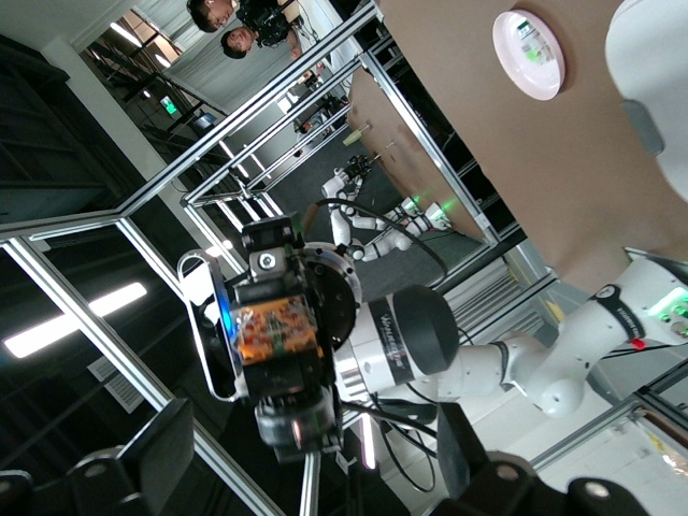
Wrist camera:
range to the switch at <274, 328> from gripper tips:
88 millimetres
